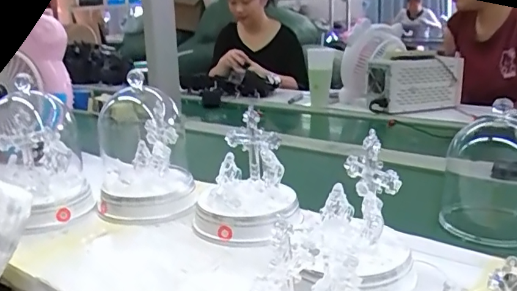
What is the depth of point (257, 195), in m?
0.592
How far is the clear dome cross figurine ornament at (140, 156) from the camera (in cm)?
72.8
